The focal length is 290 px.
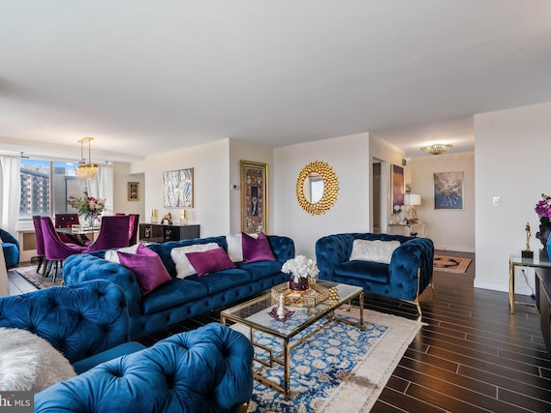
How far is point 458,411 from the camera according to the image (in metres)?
1.72

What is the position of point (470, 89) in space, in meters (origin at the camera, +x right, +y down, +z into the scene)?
(2.11, -1.27, 3.17)

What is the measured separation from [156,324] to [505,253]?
436 cm

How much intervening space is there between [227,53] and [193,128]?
98.6 inches

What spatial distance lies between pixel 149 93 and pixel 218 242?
6.36ft

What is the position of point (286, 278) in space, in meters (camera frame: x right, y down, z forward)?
(0.14, 0.96, 3.91)

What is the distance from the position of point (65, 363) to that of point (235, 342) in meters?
0.68

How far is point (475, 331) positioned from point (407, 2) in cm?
283

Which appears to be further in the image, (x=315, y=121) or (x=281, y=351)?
(x=315, y=121)

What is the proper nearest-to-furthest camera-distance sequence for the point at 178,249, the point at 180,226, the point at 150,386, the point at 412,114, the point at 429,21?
the point at 150,386 < the point at 429,21 < the point at 178,249 < the point at 412,114 < the point at 180,226

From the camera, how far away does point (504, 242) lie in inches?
154

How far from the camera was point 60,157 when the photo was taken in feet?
22.3

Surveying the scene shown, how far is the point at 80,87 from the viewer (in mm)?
3053

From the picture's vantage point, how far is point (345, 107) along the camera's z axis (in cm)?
378

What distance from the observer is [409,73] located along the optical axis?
9.06 ft

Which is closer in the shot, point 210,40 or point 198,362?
point 198,362

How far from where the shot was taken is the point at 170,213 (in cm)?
677

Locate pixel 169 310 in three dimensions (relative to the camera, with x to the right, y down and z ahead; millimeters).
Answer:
(-978, 970, 2719)

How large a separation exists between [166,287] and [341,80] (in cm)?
266

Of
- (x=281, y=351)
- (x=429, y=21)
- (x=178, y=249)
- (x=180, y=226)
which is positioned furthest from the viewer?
(x=180, y=226)

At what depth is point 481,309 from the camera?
3293 mm

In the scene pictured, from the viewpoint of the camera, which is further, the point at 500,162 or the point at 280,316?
the point at 500,162

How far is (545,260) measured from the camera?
3072 millimetres
